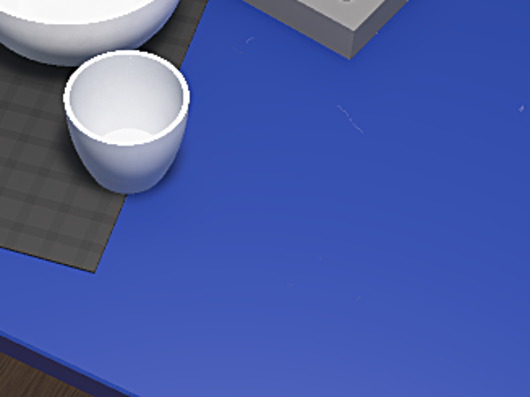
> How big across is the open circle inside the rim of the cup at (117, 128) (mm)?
approximately 77 mm
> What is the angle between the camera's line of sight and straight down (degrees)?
approximately 37°
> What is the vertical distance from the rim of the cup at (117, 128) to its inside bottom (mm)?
approximately 67 mm
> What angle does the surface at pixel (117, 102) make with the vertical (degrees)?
approximately 14°
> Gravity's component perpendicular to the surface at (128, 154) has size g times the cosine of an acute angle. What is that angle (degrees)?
approximately 87°
